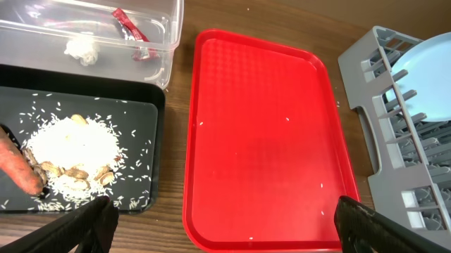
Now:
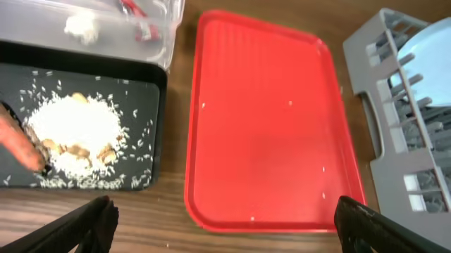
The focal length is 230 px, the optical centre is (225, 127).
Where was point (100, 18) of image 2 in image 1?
[99, 41]
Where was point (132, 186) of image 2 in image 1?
[130, 208]
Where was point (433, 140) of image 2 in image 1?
[429, 155]
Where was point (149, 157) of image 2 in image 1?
[147, 177]
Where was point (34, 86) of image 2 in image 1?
[33, 108]
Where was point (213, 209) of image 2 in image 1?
[211, 229]
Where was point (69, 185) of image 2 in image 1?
[67, 209]
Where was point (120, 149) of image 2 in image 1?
[119, 170]
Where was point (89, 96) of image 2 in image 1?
[88, 117]
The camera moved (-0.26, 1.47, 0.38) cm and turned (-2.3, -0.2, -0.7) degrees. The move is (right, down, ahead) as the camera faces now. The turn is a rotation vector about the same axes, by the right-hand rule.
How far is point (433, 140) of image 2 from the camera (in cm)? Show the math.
Match in image 1: (429, 155)
Lens distortion: small
Without the rotation = (429, 155) rotated by (2.3, 0.2, 0.7) degrees = (429, 148)
Disparity in y = 148 − 140 = 8 px, too small to triangulate
Depth by eye ≈ 46.9 cm
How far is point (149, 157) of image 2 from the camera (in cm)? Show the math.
Match in image 1: (147, 177)
Lens distortion: small
Without the rotation = (147, 177) rotated by (2.3, 0.2, 0.7) degrees = (148, 166)
Disparity in y = 166 − 157 = 9 px, too small to triangulate
Depth by eye ≈ 31.6 cm
